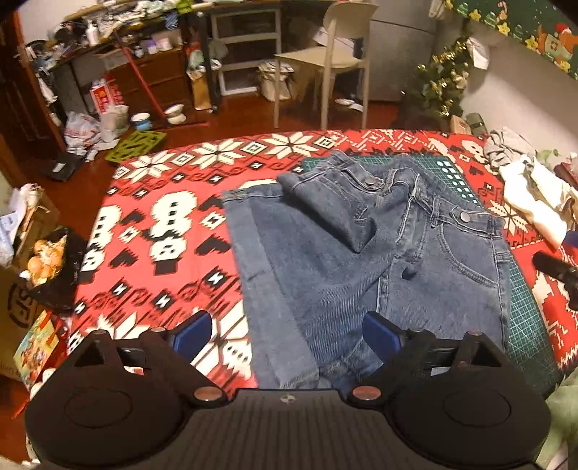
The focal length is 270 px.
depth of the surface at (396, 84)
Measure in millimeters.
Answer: 1472 millimeters
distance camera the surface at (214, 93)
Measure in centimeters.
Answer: 140.8 centimeters
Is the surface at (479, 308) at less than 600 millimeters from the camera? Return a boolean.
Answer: true
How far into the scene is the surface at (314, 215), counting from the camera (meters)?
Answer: 0.318 meters
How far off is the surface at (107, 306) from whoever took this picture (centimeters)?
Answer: 27.3 centimeters
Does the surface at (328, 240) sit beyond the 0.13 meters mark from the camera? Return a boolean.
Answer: true
